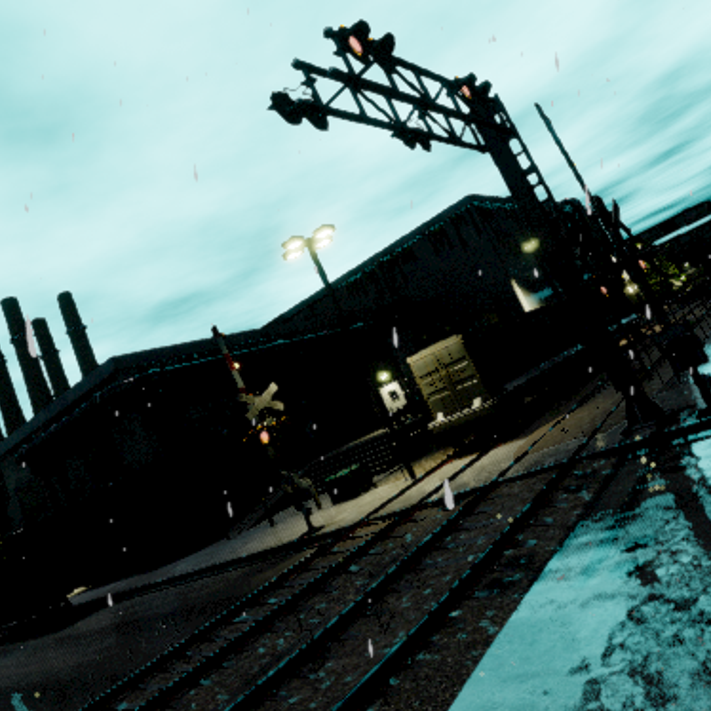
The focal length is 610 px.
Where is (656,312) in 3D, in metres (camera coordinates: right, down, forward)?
(6.22, -0.97, 13.19)

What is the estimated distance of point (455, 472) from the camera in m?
19.3

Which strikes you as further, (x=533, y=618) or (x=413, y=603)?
(x=413, y=603)

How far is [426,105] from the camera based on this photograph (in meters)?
11.6

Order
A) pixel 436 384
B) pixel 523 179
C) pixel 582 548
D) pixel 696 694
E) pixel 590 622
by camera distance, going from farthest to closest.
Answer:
pixel 436 384 > pixel 523 179 > pixel 582 548 > pixel 590 622 > pixel 696 694

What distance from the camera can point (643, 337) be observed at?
42193mm

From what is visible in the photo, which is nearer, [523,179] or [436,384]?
[523,179]

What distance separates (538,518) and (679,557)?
3.83 metres

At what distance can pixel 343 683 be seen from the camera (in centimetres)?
828

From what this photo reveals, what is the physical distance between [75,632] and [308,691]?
18732 millimetres

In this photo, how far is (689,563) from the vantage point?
7.80 meters

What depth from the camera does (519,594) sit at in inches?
353

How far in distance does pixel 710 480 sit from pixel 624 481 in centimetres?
201

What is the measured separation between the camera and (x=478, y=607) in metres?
8.92

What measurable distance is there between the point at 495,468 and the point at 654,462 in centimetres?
564

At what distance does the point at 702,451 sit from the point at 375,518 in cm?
899

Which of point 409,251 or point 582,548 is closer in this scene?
point 582,548

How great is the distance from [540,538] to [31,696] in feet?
44.2

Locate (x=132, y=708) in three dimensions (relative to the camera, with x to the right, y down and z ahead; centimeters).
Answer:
(-392, 605, 1084)

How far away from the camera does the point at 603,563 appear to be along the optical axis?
885 centimetres

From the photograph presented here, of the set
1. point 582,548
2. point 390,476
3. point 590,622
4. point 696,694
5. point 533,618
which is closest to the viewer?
point 696,694

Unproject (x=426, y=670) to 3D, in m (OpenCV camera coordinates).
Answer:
(0.80, 3.68, 7.66)

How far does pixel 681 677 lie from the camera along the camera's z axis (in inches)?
226
